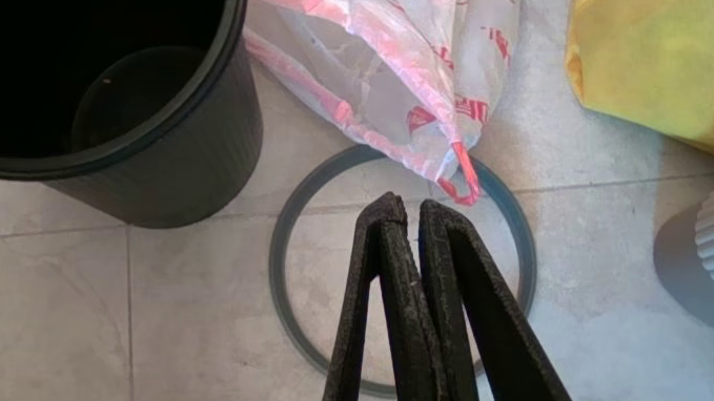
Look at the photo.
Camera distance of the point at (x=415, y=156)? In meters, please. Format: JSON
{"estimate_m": 0.565}

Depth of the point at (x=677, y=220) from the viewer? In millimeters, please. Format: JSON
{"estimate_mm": 627}

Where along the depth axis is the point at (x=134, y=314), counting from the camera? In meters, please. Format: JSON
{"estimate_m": 0.655}

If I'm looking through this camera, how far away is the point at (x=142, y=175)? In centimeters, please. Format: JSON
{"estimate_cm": 47.4}

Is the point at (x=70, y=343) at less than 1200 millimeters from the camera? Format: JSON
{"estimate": true}

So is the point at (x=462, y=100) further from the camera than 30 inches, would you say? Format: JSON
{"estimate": false}

